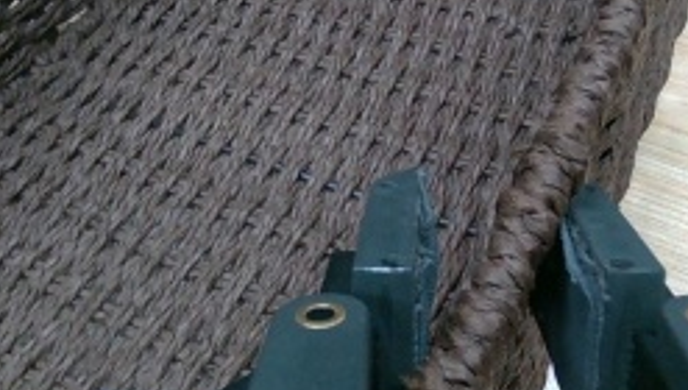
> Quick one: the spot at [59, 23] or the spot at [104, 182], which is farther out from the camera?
the spot at [59, 23]
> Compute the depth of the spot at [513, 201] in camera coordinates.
roughly 8.8 cm
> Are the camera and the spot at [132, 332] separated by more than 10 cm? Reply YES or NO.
YES
